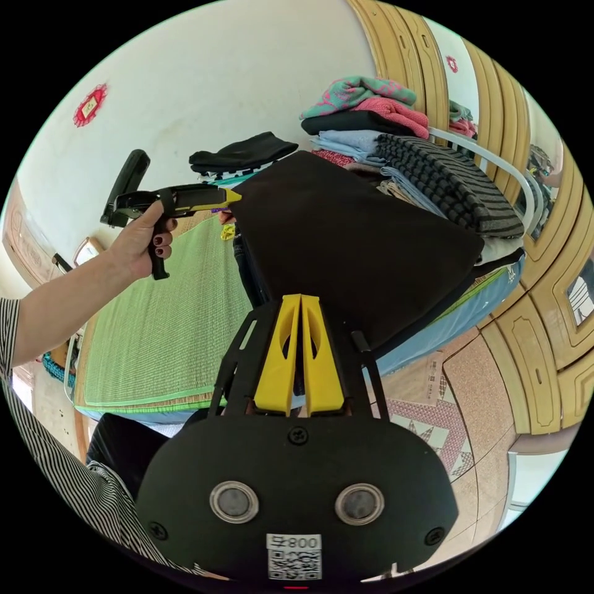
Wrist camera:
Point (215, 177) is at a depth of 853 mm.
